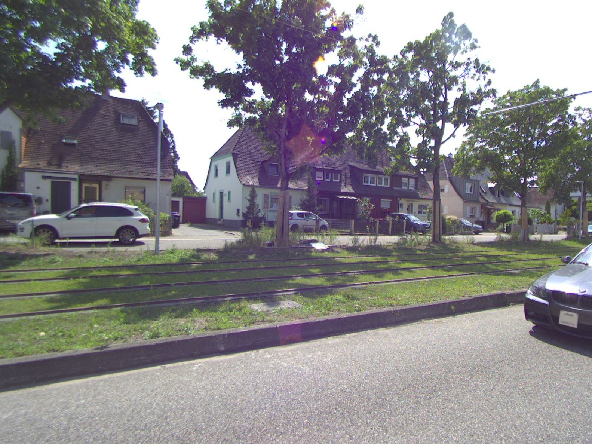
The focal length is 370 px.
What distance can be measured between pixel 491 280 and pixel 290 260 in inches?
237

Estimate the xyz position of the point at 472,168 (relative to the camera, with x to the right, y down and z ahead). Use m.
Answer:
(12.94, -3.76, 26.41)

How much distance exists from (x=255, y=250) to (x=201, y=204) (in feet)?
80.3

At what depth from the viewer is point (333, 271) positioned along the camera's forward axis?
9853 millimetres

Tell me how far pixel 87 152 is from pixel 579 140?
3790 centimetres

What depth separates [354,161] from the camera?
38303mm

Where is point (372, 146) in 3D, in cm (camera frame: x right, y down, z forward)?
(424, -402, 2022)

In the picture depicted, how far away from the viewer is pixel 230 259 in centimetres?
1165

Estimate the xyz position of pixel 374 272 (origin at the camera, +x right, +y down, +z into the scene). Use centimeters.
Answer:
(219, 135, 1014)

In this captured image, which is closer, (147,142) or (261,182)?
(147,142)

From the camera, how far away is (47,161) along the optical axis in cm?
2357

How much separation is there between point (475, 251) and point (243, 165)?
64.4 feet

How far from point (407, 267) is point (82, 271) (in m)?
8.68

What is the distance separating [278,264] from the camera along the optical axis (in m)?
11.2

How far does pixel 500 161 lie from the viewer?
26.1 metres

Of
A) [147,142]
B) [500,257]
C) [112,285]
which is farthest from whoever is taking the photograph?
[147,142]

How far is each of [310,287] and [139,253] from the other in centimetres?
666

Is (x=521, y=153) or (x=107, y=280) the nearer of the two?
(x=107, y=280)

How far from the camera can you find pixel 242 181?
29135mm

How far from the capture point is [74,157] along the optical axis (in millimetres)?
24495

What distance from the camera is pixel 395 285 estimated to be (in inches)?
322

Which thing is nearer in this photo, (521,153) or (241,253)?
(241,253)

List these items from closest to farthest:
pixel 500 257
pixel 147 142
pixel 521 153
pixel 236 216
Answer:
pixel 500 257 < pixel 521 153 < pixel 147 142 < pixel 236 216
